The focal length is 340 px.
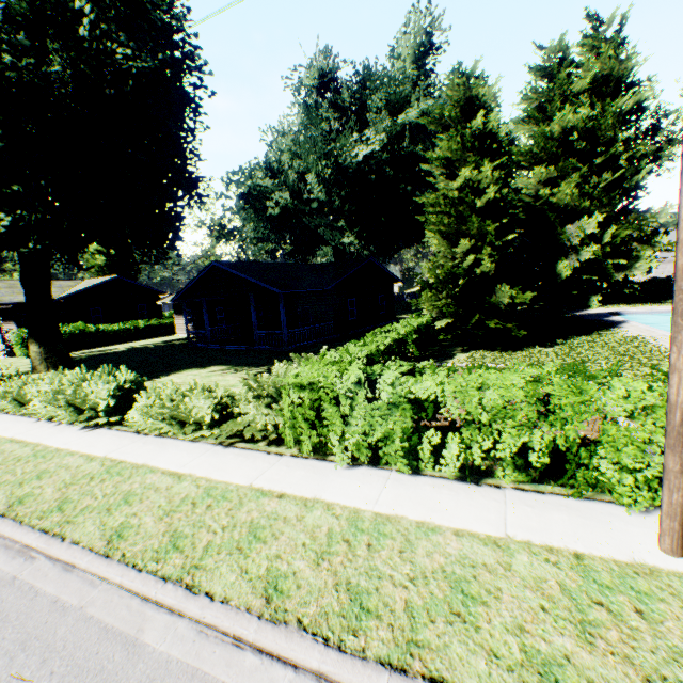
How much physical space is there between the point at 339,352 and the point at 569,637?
621 cm

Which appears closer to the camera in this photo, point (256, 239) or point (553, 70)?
point (553, 70)

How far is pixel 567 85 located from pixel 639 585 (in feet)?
129

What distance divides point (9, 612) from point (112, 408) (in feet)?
21.2

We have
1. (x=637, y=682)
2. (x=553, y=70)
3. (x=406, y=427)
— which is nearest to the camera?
(x=637, y=682)

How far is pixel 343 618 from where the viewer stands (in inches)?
132

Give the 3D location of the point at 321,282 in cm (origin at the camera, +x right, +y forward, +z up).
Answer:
(-137, 2378, 412)

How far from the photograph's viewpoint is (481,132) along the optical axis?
1427cm

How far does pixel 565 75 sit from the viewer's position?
30.4m

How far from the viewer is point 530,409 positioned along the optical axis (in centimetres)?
495

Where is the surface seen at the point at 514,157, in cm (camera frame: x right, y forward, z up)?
(1604, 3159, 1703)

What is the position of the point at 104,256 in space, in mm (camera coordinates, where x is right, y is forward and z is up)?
(-32723, 47062, 11692)

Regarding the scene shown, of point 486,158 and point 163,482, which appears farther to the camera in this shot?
point 486,158

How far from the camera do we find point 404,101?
30.4 meters

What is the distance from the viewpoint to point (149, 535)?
189 inches

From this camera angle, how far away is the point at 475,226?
1471cm

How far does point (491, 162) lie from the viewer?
50.0 ft

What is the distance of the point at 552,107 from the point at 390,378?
3596cm

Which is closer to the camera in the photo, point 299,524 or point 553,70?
point 299,524

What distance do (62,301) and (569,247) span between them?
47.5 metres

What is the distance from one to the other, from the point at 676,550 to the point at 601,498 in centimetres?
107

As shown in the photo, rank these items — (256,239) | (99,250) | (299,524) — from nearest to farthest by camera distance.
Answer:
(299,524) → (256,239) → (99,250)

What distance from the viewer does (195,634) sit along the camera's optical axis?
3436 millimetres
